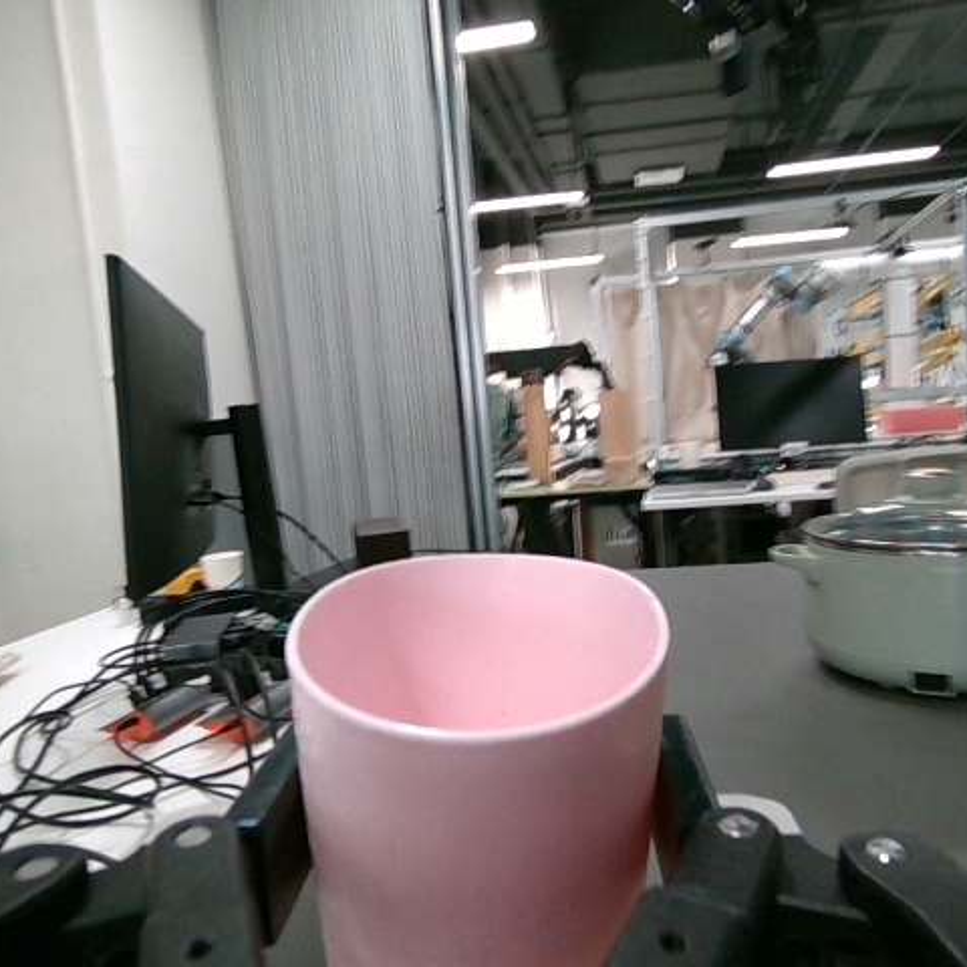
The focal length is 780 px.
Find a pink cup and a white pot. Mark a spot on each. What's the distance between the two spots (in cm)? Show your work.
Pink cup: at (478, 694), depth ~ 15.7 cm
White pot: at (939, 595), depth ~ 66.5 cm
Offset across the image ~ 35.8 cm
Depth offset = 66.5 - 15.7 = 50.8 cm
Total distance = sqrt(offset across the image**2 + depth offset**2) = sqrt(35.8**2 + 50.8**2) = 62.1 cm
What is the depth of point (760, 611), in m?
1.024
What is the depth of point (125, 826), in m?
0.584
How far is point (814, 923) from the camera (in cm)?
10.2
